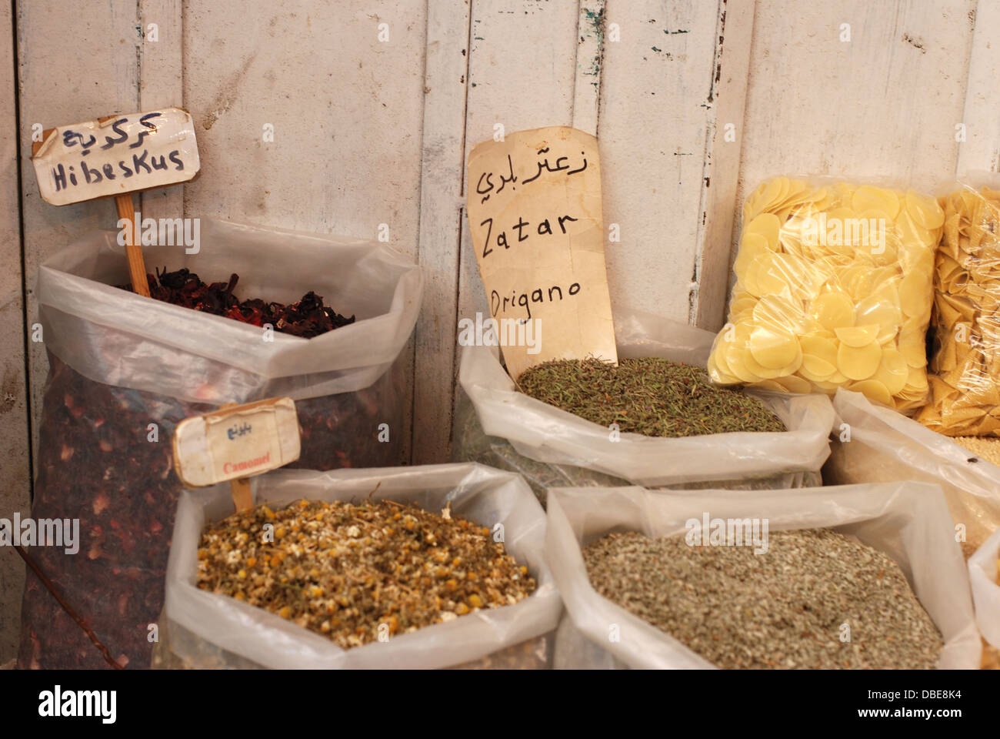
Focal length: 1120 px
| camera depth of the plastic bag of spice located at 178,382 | 0.947 metres |
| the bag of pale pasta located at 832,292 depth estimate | 1.043 metres |
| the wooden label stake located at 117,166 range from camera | 1.065 metres |
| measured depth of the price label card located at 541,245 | 1.115 metres |
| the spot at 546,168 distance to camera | 1.108 metres |
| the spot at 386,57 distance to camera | 1.124 metres |
